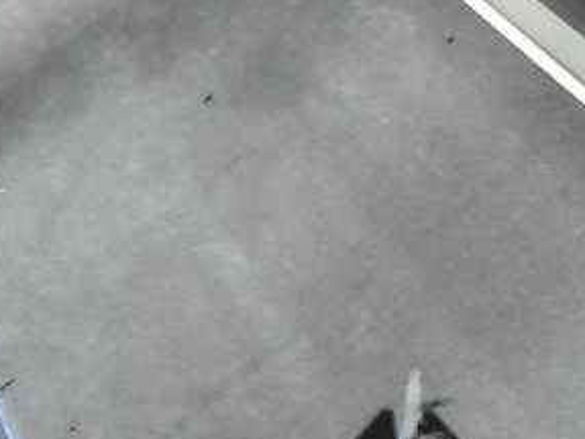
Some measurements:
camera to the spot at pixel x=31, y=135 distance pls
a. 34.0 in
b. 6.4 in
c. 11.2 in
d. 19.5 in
d. 19.5 in
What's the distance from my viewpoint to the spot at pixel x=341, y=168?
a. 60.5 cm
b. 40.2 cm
b. 40.2 cm
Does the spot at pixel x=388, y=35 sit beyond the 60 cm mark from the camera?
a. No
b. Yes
a. No
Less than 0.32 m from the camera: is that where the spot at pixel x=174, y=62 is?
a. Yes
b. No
b. No
